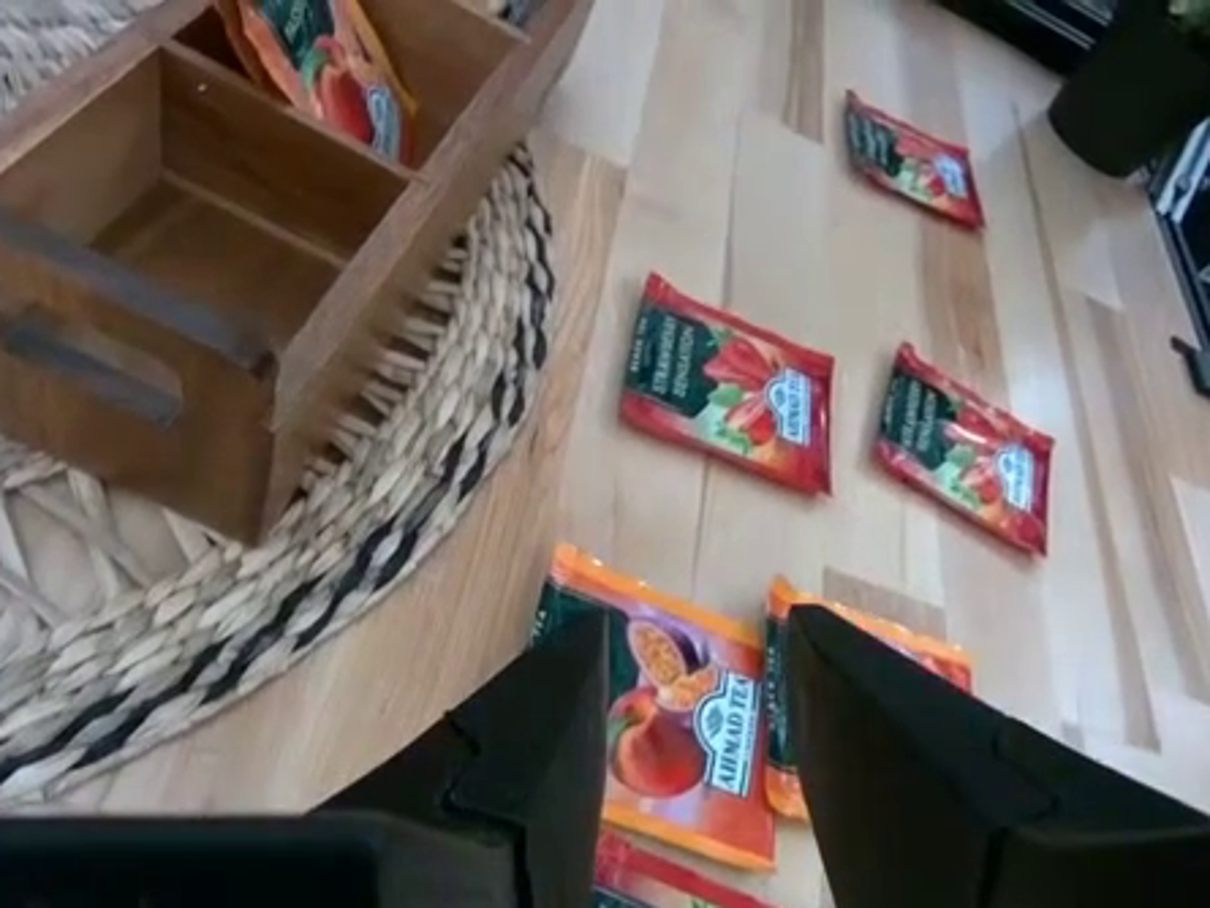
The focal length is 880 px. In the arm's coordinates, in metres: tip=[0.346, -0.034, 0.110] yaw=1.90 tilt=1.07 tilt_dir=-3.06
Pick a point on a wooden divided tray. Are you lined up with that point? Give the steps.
Wooden divided tray: pixel (118, 194)
Going straight down, the gripper lands at: (467, 870)
Offset right in the picture ~ -0.112 m
Offset up in the picture ~ 0.136 m
Picture right, in the arm's axes = (cos(yaw), sin(yaw)) = (cos(1.90), sin(1.90)) = (-0.323, 0.946)
Picture up, in the arm's axes = (-sin(yaw), cos(yaw)) = (-0.946, -0.323)
Move = offset right * picture right + offset up * picture up = -0.112 * (-0.323, 0.946) + 0.136 * (-0.946, -0.323) = (-0.092, -0.150) m
Goal = tip + move = (0.346, -0.034) + (-0.092, -0.150) = (0.254, -0.184) m
Distance to move = sqrt((-0.092)**2 + (-0.150)**2) = 0.176 m
Lined up (within 0.02 m)? 0.176 >= 0.02, so no
